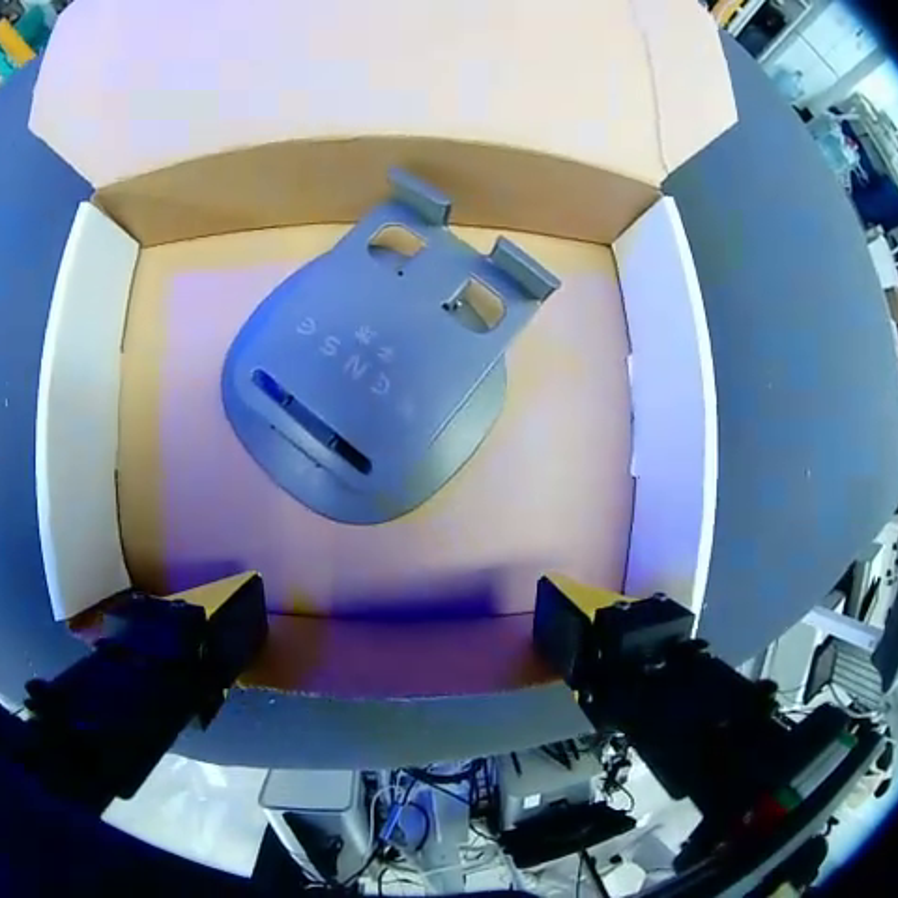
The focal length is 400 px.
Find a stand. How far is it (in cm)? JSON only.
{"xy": [371, 365], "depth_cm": 9.4}
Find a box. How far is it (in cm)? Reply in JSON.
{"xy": [81, 412], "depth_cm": 10.0}
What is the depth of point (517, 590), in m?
0.119
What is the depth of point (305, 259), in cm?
11.8
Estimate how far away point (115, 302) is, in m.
0.111
